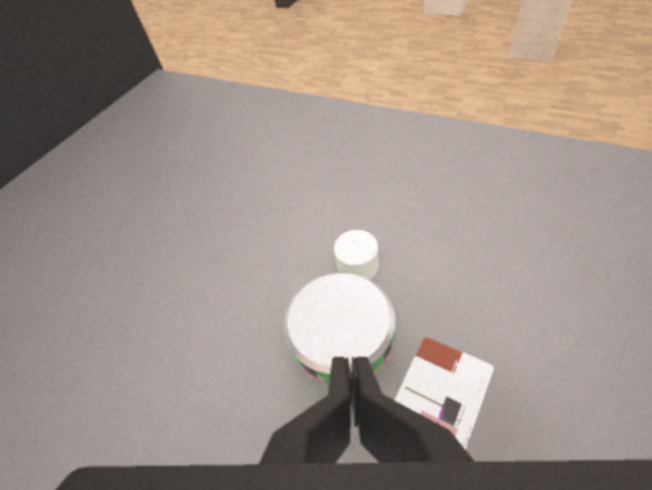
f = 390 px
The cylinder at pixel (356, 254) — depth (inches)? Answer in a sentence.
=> The distance between the lens and the cylinder at pixel (356, 254) is 13.2 inches.
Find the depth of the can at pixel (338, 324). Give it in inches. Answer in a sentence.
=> The can at pixel (338, 324) appears at a camera distance of 11.4 inches.
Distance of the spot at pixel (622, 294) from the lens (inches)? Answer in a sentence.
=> The spot at pixel (622, 294) is at a depth of 12.3 inches.
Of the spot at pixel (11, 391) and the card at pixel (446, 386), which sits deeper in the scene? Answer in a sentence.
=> Comparing how far the spot at pixel (11, 391) and the card at pixel (446, 386) are from the camera, the farther is the spot at pixel (11, 391).
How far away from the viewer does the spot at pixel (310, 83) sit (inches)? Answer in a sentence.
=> Looking through the camera, the spot at pixel (310, 83) is about 80.0 inches away.
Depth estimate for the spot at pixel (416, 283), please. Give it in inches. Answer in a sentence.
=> Seen from the camera, the spot at pixel (416, 283) lies at a depth of 13.6 inches.
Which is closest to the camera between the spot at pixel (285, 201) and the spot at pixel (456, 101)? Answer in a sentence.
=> Of the spot at pixel (285, 201) and the spot at pixel (456, 101), the lower depth value goes to the spot at pixel (285, 201).
